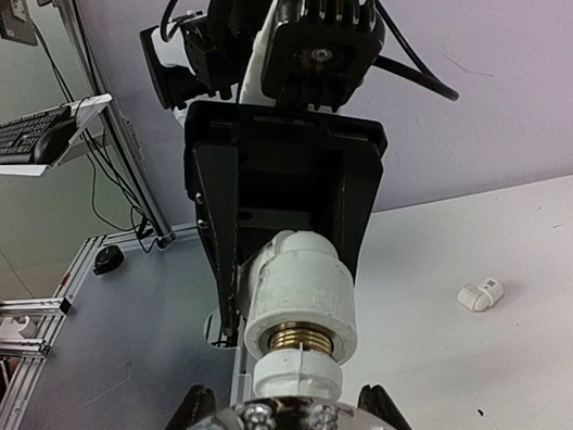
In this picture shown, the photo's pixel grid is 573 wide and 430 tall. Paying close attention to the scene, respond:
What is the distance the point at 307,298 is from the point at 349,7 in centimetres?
9.0

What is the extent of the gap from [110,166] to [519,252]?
0.834 m

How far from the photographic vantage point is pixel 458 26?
579mm

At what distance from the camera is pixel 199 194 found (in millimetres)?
161

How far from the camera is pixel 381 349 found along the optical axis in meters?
0.514

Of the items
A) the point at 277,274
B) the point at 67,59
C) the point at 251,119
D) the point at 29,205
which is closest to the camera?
the point at 277,274

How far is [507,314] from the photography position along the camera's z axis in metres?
0.490

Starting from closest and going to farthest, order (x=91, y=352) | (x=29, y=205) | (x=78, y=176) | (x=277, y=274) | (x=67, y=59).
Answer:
(x=277, y=274) → (x=91, y=352) → (x=67, y=59) → (x=78, y=176) → (x=29, y=205)

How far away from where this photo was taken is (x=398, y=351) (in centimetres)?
50.3

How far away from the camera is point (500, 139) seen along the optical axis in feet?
2.277

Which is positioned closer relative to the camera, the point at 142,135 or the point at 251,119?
the point at 251,119

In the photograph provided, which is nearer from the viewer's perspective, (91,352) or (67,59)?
(91,352)

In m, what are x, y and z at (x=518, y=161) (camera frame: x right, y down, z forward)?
(0.516, -0.120, 0.719)

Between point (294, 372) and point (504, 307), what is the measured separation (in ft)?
1.742

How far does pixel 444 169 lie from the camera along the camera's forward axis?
0.743m

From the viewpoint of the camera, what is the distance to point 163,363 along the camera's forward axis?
1.844 feet

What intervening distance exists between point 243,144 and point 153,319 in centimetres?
58.3

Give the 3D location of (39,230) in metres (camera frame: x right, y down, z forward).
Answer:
(-1.000, 0.064, 1.292)

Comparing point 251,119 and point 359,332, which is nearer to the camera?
point 251,119

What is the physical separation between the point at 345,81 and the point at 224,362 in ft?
1.685

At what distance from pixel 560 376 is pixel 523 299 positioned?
0.150m

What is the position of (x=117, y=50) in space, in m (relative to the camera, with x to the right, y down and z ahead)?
(-0.320, -0.308, 0.611)

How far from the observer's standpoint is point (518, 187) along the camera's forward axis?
725 millimetres
